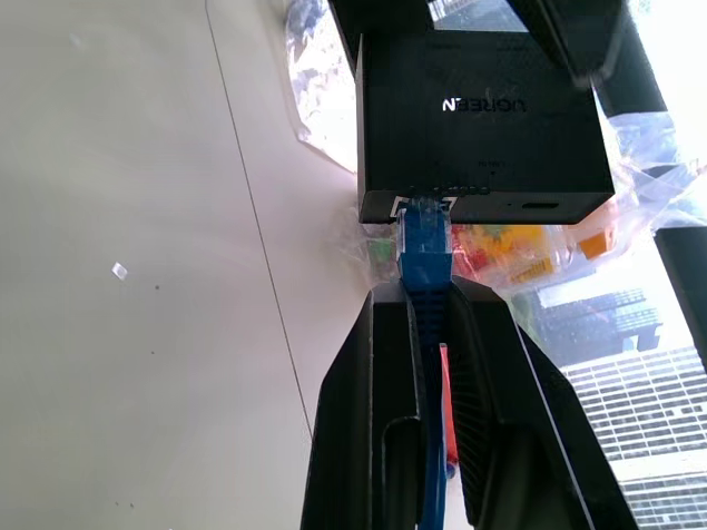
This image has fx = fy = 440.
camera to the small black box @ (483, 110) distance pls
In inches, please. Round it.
Somewhere near 4 in.

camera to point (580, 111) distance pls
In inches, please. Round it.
Somewhere near 4 in.

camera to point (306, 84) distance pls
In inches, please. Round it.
Somewhere near 17 in.

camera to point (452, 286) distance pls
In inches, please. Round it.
Somewhere near 4 in.

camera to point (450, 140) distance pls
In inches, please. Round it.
Somewhere near 4 in.

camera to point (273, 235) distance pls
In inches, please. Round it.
Somewhere near 11 in.

